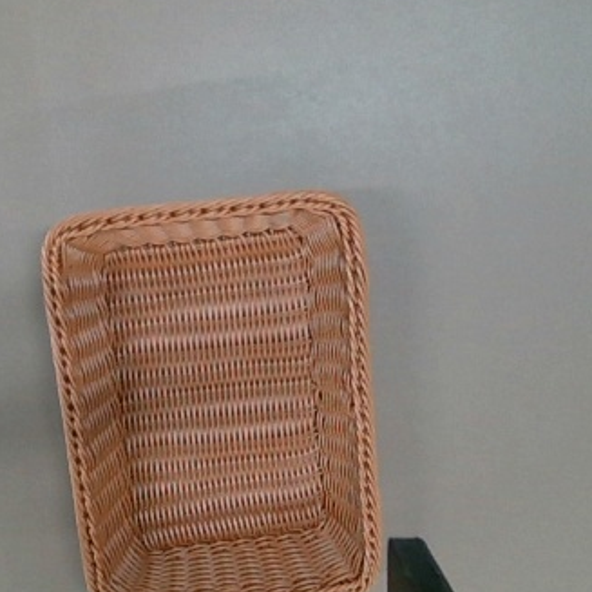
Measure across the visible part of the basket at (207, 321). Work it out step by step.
Real span ≈ 24.0 cm
Opposite edges: (65, 422), (369, 392)
Apparent span = √((369 − 65)² + (422 − 392)²) = 305 px
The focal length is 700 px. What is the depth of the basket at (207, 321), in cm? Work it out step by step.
Distance from the camera = focal length × real span ÷ apparent span = 700 × 24.0 ÷ 305 = 55.1 cm
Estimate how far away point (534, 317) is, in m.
0.598
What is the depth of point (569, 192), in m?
0.580
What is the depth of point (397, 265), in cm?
59.1
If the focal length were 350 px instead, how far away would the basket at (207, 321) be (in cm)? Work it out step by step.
Distance from the camera = focal length × real span ÷ apparent span = 350 × 24.0 ÷ 305 = 27.5 cm
